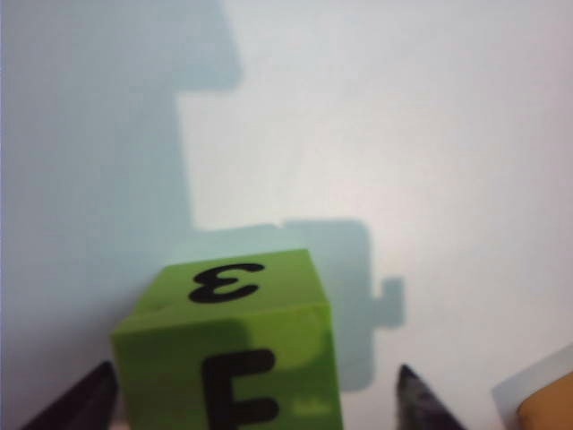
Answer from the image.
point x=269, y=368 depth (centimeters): 8.9
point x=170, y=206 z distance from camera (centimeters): 13.1
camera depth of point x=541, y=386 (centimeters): 15.3
